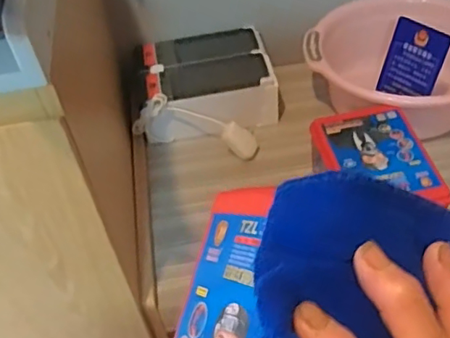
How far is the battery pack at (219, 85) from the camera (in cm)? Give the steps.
Edge pixels: (146, 94), (275, 74)
Physical span ≈ 22.6 cm
Span in the image = √((275 - 146)² + (94 - 74)²) = 131 px
Focal length ≈ 540 px
Distance from the camera = focal length × physical span / span in the image = 540 × 22.6 / 131 = 93.2 cm
